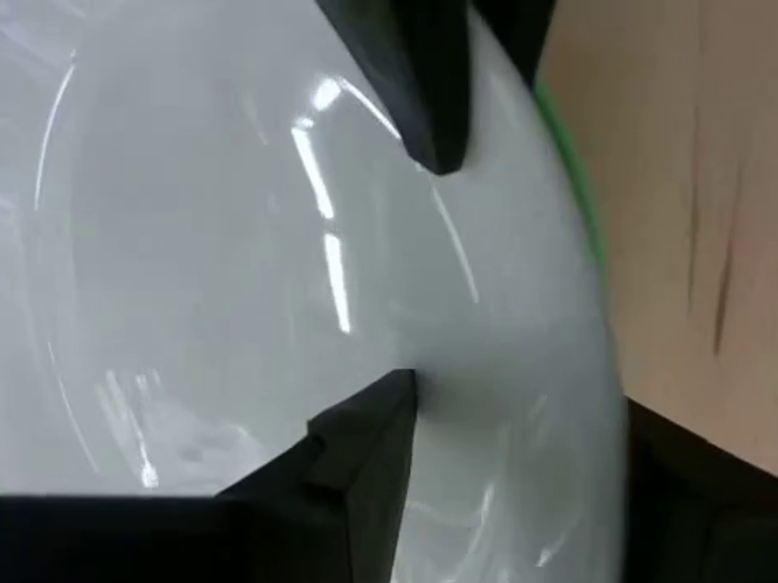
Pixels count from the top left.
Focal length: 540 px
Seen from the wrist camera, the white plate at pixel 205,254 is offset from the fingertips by 6.3 cm left.
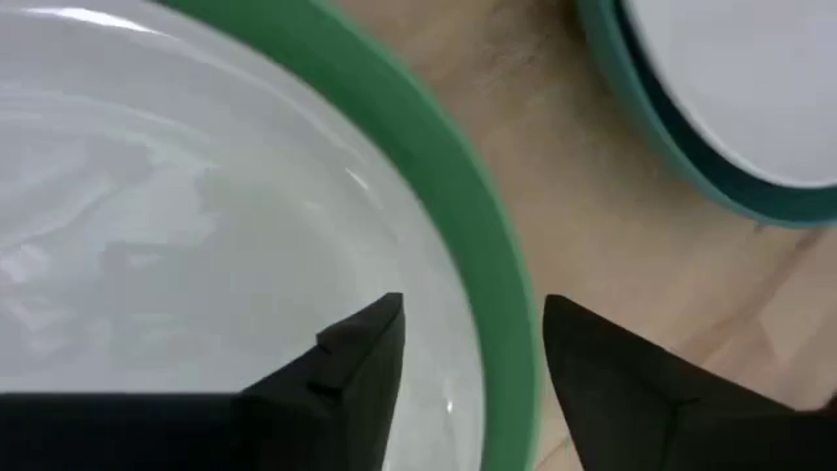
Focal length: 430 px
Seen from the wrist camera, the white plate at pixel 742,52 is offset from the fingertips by 12.6 cm right.
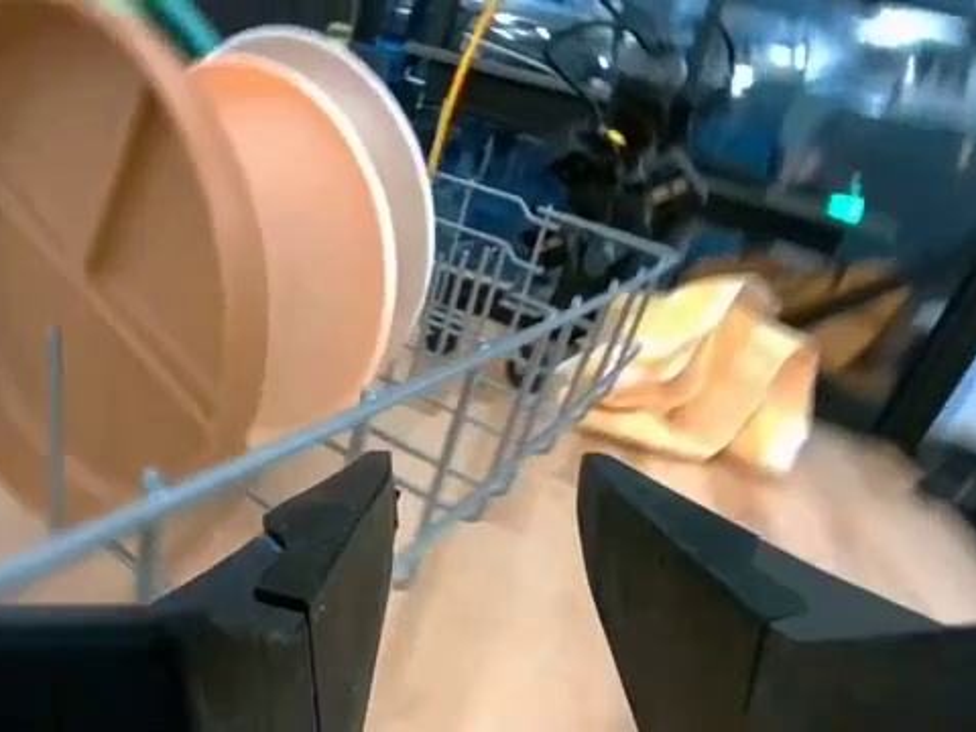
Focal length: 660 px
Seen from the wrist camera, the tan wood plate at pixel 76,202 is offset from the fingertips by 13.0 cm left.
